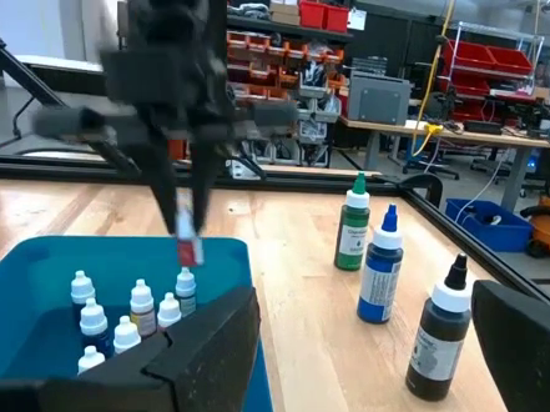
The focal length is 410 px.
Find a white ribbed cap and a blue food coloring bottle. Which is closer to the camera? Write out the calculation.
White ribbed cap: pixel (92, 312), depth ~ 30.5 cm
Blue food coloring bottle: pixel (385, 254), depth ~ 37.9 cm
Comparison: 30.5 < 37.9
Closer to the camera: white ribbed cap
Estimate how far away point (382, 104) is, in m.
2.197
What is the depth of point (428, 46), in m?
3.480
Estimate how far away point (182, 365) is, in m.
0.062
